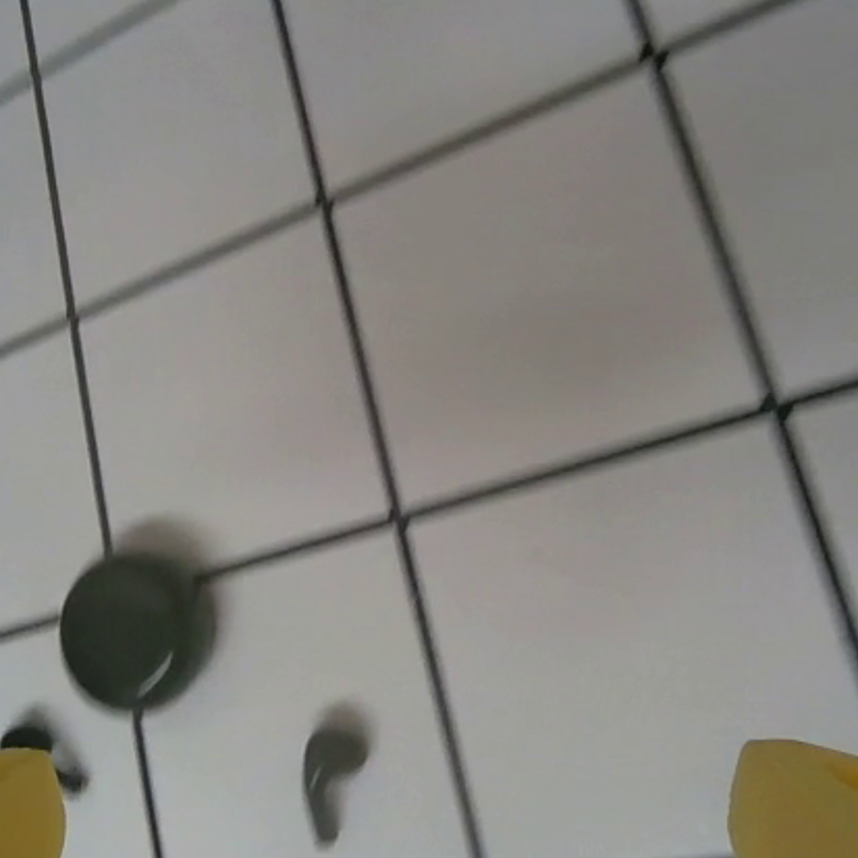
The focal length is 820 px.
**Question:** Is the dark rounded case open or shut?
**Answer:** Shut.

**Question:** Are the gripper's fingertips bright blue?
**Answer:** No, they're yellow.

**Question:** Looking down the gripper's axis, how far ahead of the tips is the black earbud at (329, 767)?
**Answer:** Something like 3.9in.

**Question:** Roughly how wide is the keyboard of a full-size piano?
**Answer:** It's about 1.2 metres wide.

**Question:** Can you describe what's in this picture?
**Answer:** Two dark earbuds and a rounded dark case lie on a white surface with a grid of dark lines, with yellow gripper fingertips at the bottom corners.

